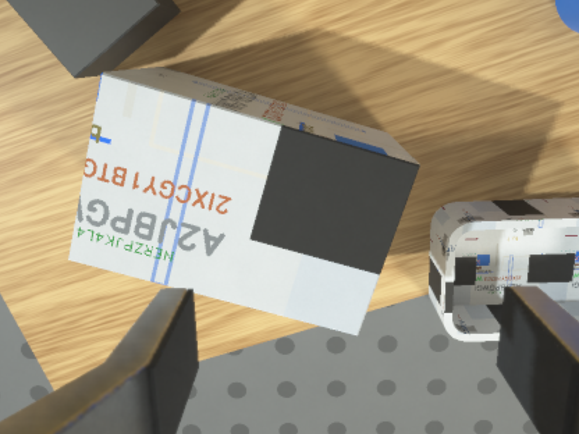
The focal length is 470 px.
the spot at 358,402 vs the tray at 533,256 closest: the tray at 533,256
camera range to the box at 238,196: 19.3 cm
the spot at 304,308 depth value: 21.0 cm
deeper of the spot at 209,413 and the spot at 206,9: the spot at 209,413
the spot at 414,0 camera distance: 23.7 cm
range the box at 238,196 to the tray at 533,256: 19.2 cm
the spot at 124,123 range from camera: 18.4 cm
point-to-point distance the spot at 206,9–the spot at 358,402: 26.5 cm
